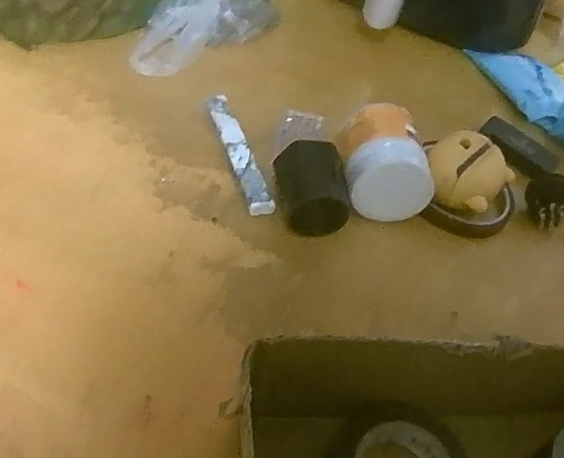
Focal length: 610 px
Looking through the camera, the point at column 18, row 267 is about 0.334 m away.
Along the optical axis, the point at column 547, row 80 is offset behind the point at column 394, row 446 by 0.268 m.
Measured from the camera, the point at column 200, row 137 is 0.433 m away.
Ranking the point at column 178, row 275 and the point at column 184, row 97 by depth, the farther comes out as the point at column 184, row 97.
The distance separating the point at column 200, row 137 and the point at column 547, row 80 is roughly 0.352 m.
